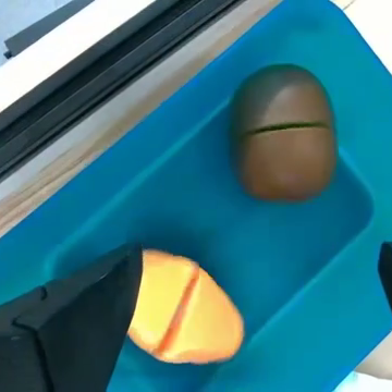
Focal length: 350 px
Q1. What's the spacing between the jaw tips and the brown kiwi located at 283,129?
[A] 1.3 inches
[B] 0.7 inches
[C] 2.7 inches
[D] 0.3 inches
A1. C

